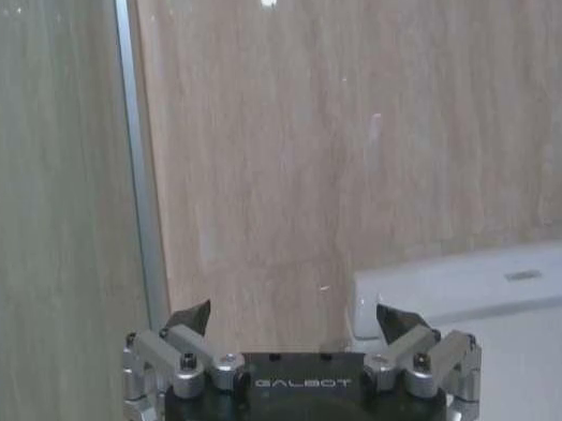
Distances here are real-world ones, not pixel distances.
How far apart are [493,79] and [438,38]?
0.123 metres

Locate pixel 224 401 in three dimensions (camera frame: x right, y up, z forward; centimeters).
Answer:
(-2.0, -5.0, 12.2)

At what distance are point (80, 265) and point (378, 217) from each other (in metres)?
0.596

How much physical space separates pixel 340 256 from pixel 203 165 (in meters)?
0.314

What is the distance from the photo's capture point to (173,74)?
2.359 feet

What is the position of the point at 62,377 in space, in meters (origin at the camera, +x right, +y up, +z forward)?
(-0.444, -0.255, 0.698)

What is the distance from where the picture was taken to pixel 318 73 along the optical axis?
2.288 feet

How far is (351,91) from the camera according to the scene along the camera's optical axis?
691 millimetres

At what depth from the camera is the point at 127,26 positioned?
0.626 metres

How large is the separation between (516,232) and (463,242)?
0.328 ft

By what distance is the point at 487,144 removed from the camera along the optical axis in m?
0.669

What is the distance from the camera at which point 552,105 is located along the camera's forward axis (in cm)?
65.7

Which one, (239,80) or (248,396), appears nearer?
(248,396)

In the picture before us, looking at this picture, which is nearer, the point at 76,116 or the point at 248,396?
the point at 248,396

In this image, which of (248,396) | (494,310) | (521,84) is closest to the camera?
(248,396)

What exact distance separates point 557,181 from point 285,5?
590 mm

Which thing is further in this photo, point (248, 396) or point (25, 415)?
point (25, 415)

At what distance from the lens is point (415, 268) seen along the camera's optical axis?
0.545 metres

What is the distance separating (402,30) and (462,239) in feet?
1.087

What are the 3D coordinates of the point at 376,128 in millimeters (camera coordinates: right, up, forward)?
(189, 122, 687)

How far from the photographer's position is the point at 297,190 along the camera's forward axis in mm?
702

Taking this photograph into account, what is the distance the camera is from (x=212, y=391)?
12.5 cm

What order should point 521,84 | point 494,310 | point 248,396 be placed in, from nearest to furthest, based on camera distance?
point 248,396 < point 494,310 < point 521,84
